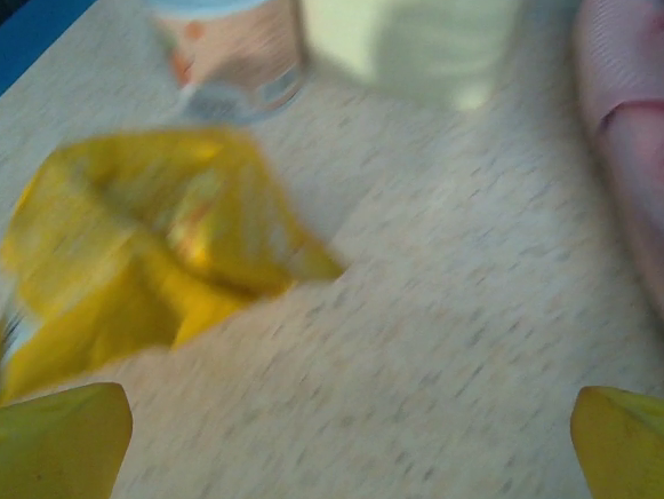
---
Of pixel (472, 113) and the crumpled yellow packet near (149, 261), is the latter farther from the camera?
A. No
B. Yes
A
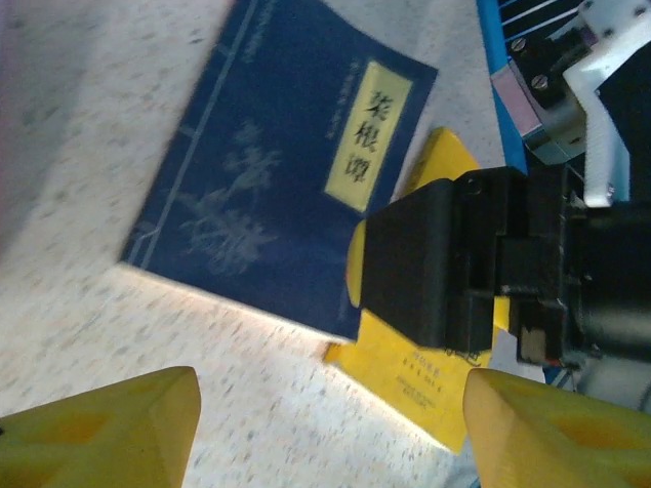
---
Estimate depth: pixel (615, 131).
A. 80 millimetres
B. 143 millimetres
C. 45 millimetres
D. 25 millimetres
B
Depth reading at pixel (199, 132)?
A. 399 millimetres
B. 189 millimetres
B
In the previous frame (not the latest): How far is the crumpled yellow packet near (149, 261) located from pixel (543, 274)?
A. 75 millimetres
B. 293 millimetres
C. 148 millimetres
C
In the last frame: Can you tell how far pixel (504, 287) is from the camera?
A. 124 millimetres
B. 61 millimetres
A
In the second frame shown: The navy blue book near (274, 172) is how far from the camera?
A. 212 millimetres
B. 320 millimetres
A
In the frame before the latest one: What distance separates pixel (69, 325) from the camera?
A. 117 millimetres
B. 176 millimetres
A
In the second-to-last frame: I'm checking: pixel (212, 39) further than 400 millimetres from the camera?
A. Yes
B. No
B
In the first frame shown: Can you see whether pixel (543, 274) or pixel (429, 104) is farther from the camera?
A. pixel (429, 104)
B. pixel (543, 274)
A
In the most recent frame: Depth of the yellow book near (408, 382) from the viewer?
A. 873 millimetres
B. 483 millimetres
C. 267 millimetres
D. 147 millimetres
C
